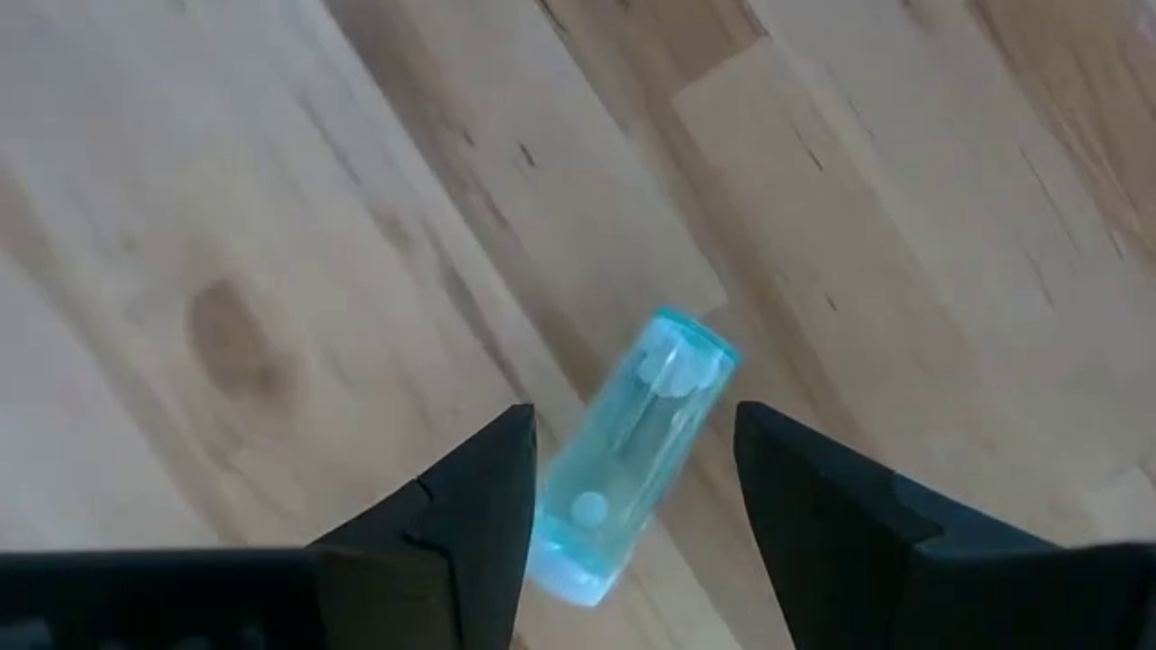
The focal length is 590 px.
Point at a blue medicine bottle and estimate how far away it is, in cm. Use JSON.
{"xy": [631, 464], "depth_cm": 12.6}
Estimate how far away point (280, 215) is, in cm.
14.4
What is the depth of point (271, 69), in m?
0.144
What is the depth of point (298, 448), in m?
0.143
